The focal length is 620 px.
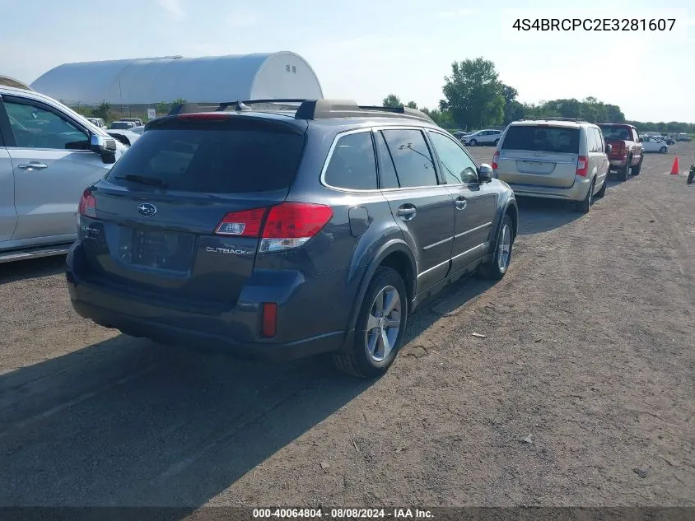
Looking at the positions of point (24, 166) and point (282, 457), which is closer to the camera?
point (282, 457)

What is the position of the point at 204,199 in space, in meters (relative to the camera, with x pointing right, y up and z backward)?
(-0.82, 0.35, -3.54)

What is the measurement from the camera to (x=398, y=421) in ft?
12.3

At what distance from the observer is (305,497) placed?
9.87ft

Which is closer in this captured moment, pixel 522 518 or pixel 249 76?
pixel 522 518

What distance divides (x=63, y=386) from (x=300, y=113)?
236cm

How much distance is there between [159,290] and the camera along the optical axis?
3.67 m

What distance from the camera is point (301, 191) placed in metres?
3.57

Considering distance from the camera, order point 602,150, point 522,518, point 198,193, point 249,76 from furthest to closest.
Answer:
1. point 249,76
2. point 602,150
3. point 198,193
4. point 522,518

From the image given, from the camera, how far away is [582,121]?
13386mm

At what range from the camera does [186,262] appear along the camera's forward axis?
356 centimetres

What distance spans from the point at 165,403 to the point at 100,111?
5367 cm

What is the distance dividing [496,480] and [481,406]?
0.83 m

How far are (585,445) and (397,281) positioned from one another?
1587mm

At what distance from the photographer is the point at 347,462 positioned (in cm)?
332

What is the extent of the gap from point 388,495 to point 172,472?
3.60ft

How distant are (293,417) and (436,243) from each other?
196cm

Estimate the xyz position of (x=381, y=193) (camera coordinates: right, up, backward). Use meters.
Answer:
(0.24, 0.46, -4.27)

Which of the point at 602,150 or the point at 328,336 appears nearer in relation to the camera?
the point at 328,336

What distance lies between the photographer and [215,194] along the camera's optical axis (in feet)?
11.7

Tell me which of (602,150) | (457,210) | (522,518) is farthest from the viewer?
(602,150)

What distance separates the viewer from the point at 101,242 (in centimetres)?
392

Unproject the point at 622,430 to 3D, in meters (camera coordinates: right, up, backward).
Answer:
(1.66, -1.02, -3.74)
